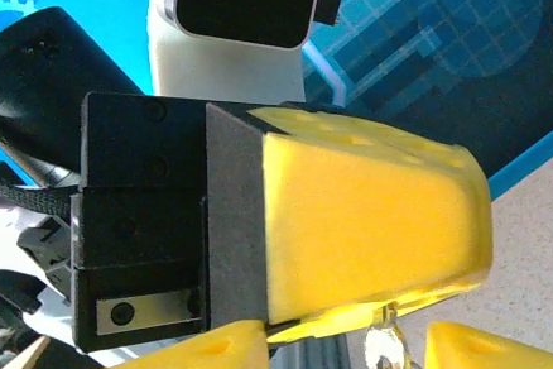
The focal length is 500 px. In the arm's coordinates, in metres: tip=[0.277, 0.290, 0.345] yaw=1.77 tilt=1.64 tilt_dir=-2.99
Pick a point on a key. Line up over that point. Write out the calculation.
Key: pixel (380, 340)
Going straight down, the gripper lands at: (346, 345)
Error right in the picture ≈ 0.003 m
Error up in the picture ≈ 0.006 m
Picture right, in the arm's axes = (cos(yaw), sin(yaw)) = (cos(1.77), sin(1.77)) = (-0.198, 0.980)
Picture up, in the arm's axes = (-sin(yaw), cos(yaw)) = (-0.980, -0.198)
Move = error right × picture right + error up × picture up = 0.003 × (-0.198, 0.980) + 0.006 × (-0.980, -0.198) = (-0.006, 0.002) m
Target = tip + move = (0.277, 0.290) + (-0.006, 0.002) = (0.271, 0.292) m
Length of the move = √((-0.006)² + 0.002²) = 0.006 m
Lined up already (within 0.02 m)? 0.006 < 0.02, so yes
